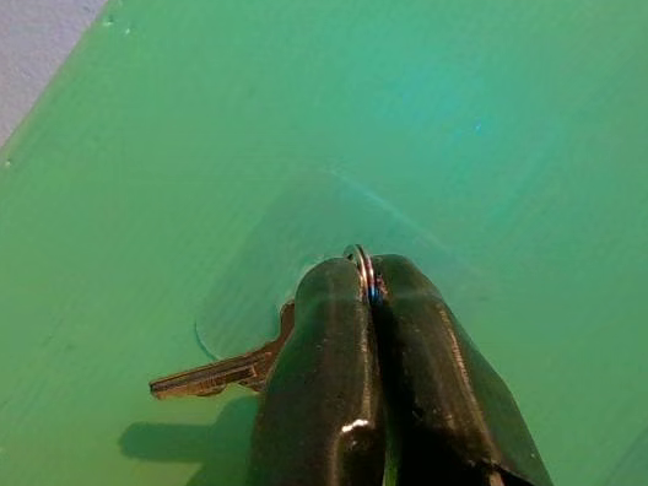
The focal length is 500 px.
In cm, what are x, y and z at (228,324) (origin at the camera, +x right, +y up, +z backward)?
(-2.2, -1.9, -11.7)

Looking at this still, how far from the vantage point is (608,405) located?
0.112 meters

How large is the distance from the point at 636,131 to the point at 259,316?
0.100 m

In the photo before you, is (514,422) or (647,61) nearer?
(514,422)

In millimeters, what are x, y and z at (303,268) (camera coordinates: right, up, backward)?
(-5, -6, -118)

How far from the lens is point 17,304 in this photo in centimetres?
12.2

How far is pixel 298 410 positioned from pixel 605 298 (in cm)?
8.8

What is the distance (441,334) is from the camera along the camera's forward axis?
6.9 centimetres

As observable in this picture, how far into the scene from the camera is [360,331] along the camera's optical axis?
0.071 metres

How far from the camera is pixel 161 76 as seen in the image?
12.8cm

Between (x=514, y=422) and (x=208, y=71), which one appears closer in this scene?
(x=514, y=422)

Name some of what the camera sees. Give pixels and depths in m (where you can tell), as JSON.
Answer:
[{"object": "thin metal key ring", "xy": [362, 268]}, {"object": "brass-coloured key", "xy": [214, 374], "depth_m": 0.112}]

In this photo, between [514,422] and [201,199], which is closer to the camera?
[514,422]

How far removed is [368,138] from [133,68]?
6.4cm

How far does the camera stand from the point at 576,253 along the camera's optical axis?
0.382 feet

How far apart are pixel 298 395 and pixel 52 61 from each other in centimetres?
11.7

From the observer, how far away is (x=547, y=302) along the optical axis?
0.115m

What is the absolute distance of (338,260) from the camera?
0.098 meters
